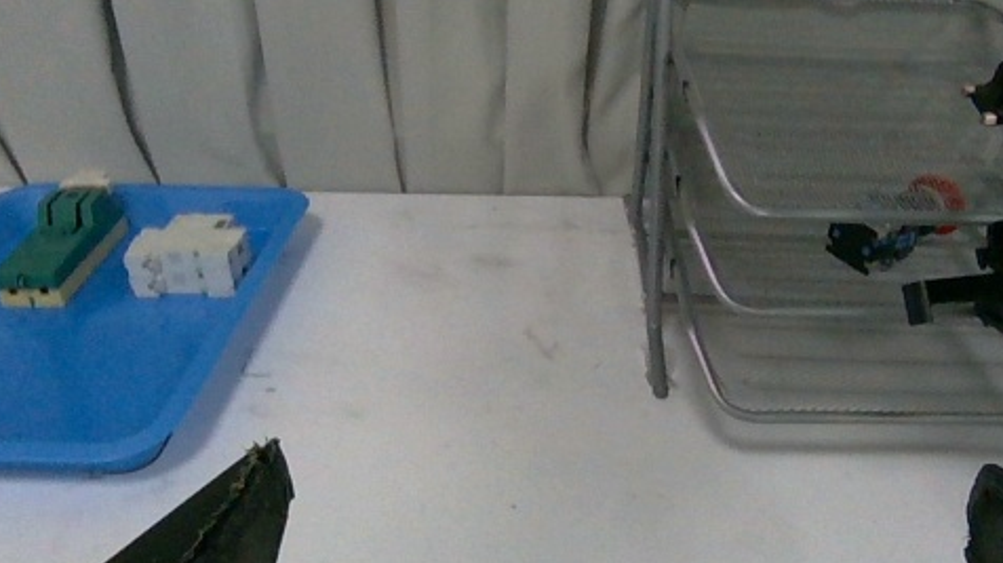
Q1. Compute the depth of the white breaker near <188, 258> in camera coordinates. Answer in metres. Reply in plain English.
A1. The distance between the lens and the white breaker near <188, 258> is 0.600 metres.

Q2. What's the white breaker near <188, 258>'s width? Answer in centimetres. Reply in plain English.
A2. The physical width of the white breaker near <188, 258> comes out to 8.6 centimetres.

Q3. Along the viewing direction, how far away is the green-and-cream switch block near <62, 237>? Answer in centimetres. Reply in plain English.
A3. The camera is separated from the green-and-cream switch block near <62, 237> by 62.8 centimetres.

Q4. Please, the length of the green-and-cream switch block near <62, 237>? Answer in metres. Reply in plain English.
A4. The physical length of the green-and-cream switch block near <62, 237> comes to roughly 0.118 metres.

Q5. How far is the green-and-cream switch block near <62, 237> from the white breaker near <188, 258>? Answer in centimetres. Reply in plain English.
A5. The actual distance between the green-and-cream switch block near <62, 237> and the white breaker near <188, 258> is close to 11.3 centimetres.

